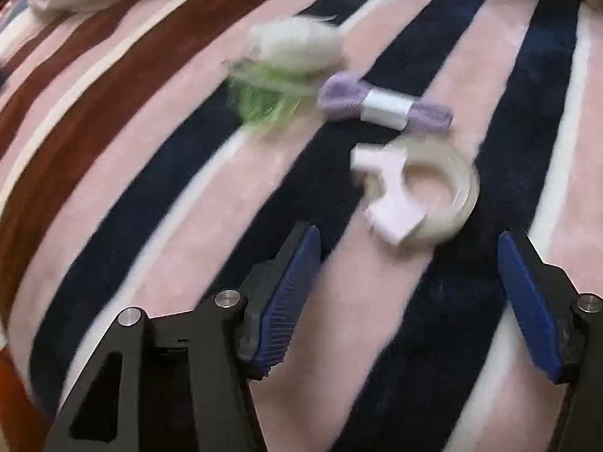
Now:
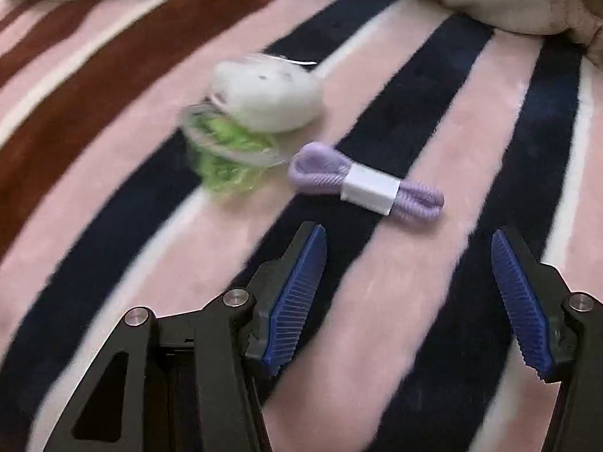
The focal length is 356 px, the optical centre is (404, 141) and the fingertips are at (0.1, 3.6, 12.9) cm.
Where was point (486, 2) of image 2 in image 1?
out of view
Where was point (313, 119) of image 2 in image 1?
[336, 63]
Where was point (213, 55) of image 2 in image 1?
[246, 27]
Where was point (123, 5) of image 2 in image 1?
[156, 4]
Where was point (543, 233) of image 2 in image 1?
[549, 144]
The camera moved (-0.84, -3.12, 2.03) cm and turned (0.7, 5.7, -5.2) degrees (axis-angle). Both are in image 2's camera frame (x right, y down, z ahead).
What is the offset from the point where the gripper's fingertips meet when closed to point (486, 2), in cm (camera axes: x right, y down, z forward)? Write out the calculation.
In image 1: out of view, so can't triangulate
Estimated depth: about 22.3 cm
Right of the camera: about 5.5 cm
Down from the camera: about -9.4 cm
From the fingertips = (right, down, depth) - fingertips = (5.5, -9.4, 22.3) - (0.1, 3.6, 12.9) = (5.4, -13.0, 9.4) cm
Would the fingertips close on that exact spot? no
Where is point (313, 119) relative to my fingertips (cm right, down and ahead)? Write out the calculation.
In image 1: (336, 63)
Lens distortion: small
With the camera's turn undone = (336, 63) rotated by (-0.7, -5.7, 5.2) degrees = (306, 58)
Shift in y = 58 - 119 = -61 px
Pixels from centre = 58 - 141 = -83 px
Depth = (focal length * move down - pixels from centre * move ahead) / shift = (356 * (-3.12) - (-83) * 2.03) / (-61) = (-1110.72 - (-168.49)) / (-61) = -942.23 / (-61) = 15.4 cm
Right of the camera = (x - centre x) * depth / focal length = (313 - 404) * 15.4 / 356 = -3.9 cm
Down from the camera = (y - centre y) * depth / focal length = (119 - 141) * 15.4 / 356 = -1.0 cm
From the fingertips = (right, down, depth) - fingertips = (-3.9, -1.0, 15.4) - (0.1, 3.6, 12.9) = (-4.0, -4.6, 2.5) cm
Would the fingertips close on that exact spot? no
